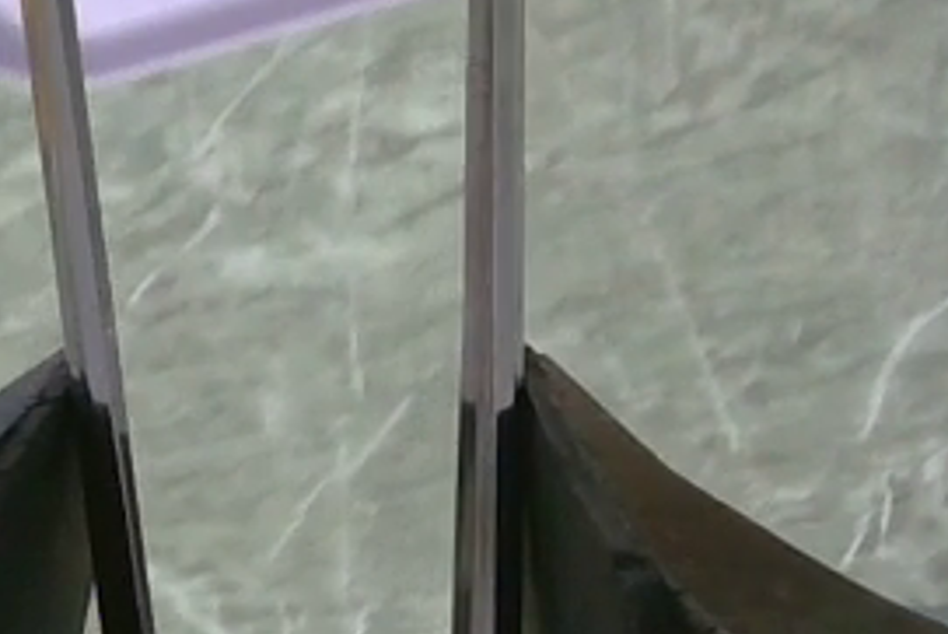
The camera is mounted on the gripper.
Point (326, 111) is 0 cm above the table.
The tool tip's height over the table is 17 cm.
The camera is 27 cm above the table.
